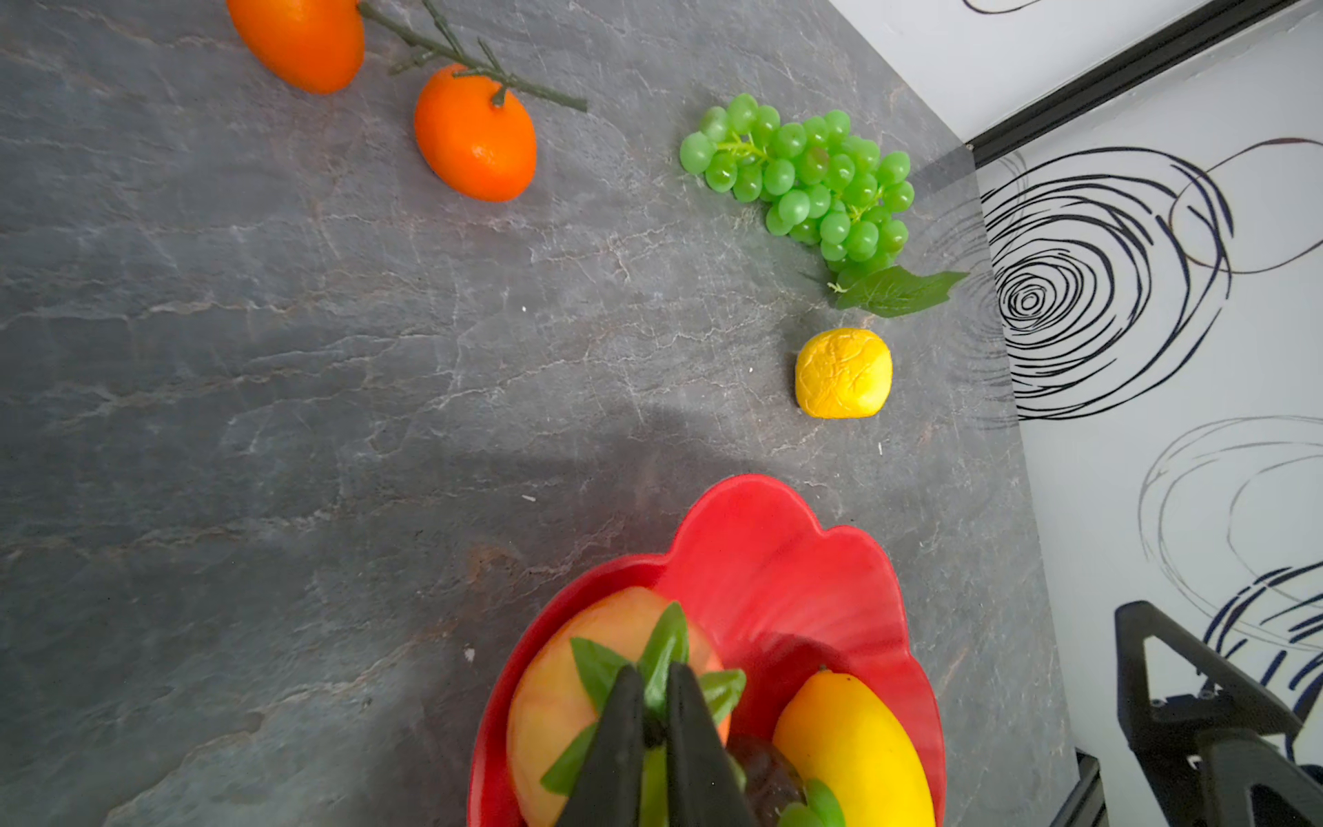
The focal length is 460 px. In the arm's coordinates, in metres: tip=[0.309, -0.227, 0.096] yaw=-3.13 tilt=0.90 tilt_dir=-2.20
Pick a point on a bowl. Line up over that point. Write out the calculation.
Bowl: pixel (787, 590)
Where the gripper would land: (558, 647)
Error right in the image ≈ 0.134 m
Error up in the image ≈ 0.002 m
Image right, in the arm's axes = (cos(yaw), sin(yaw)) = (cos(-3.13), sin(-3.13)) = (-1.000, -0.012)
Image up, in the arm's axes = (-sin(yaw), cos(yaw)) = (0.012, -1.000)
Move = error right * image right + error up * image up = 0.134 * (-1.000, -0.012) + 0.002 * (0.012, -1.000) = (-0.134, -0.004) m
Goal = tip + move = (0.309, -0.227) + (-0.134, -0.004) = (0.175, -0.231) m
Distance to move = sqrt((-0.134)^2 + (-0.004)^2) = 0.134 m
Lined up before the move (within 0.02 m)? 0.134 >= 0.02, so no
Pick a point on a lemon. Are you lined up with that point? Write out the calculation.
Lemon: pixel (843, 369)
Where the gripper would land: (558, 647)
Error right in the image ≈ 0.174 m
Error up in the image ≈ 0.112 m
Image right, in the arm's axes = (cos(yaw), sin(yaw)) = (cos(-3.13), sin(-3.13)) = (-1.000, -0.012)
Image up, in the arm's axes = (-sin(yaw), cos(yaw)) = (0.012, -1.000)
Move = error right * image right + error up * image up = 0.174 * (-1.000, -0.012) + 0.112 * (0.012, -1.000) = (-0.173, -0.114) m
Goal = tip + move = (0.309, -0.227) + (-0.173, -0.114) = (0.136, -0.341) m
Distance to move = sqrt((-0.173)^2 + (-0.114)^2) = 0.207 m
Lined up (within 0.02 m)? 0.207 >= 0.02, so no
